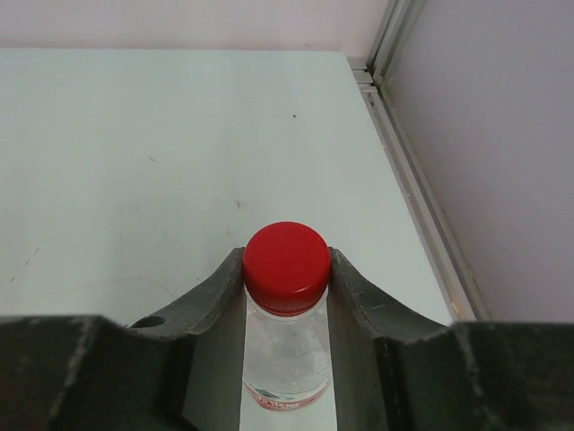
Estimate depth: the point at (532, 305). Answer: 309 mm.
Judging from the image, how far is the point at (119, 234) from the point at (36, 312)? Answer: 82 mm.
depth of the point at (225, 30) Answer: 441 mm.
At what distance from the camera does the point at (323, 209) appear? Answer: 346 mm.
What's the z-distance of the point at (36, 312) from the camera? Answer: 259 mm.
